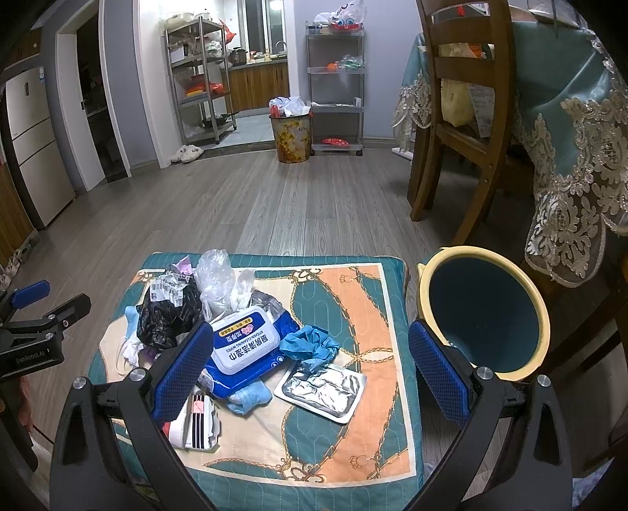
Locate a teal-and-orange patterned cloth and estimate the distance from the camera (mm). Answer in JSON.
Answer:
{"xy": [377, 299], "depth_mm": 350}

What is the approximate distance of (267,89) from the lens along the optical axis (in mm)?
2648

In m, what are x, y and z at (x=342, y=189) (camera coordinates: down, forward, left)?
(-0.317, 1.093, -0.149)

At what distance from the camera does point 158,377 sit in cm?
6.4

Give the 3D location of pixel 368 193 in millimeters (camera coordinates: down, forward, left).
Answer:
(-295, 1061, -265)

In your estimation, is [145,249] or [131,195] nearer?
[145,249]

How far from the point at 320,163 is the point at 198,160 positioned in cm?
97.9

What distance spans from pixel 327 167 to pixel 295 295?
3.597ft

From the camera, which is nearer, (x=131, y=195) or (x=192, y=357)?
(x=192, y=357)

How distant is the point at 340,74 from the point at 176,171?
1.327 meters

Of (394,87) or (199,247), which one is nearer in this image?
(199,247)

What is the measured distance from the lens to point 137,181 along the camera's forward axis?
150.6 centimetres

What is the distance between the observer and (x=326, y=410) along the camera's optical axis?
23.2 cm

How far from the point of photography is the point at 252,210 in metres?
0.992

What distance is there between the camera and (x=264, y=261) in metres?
0.423

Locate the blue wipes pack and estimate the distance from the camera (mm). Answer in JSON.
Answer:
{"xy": [245, 346], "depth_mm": 265}

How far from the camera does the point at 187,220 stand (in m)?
0.985

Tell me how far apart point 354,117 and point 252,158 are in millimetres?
731

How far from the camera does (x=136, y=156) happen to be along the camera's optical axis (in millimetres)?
1533
